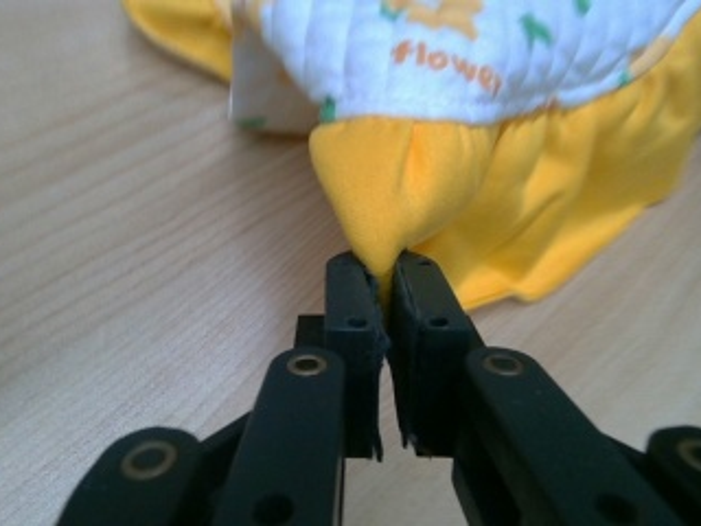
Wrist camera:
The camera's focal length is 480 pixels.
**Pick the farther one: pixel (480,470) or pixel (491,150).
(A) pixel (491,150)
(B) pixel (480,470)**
A

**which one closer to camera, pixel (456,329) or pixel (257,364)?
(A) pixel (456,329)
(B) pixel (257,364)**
A

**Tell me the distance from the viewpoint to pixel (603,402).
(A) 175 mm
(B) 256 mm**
A

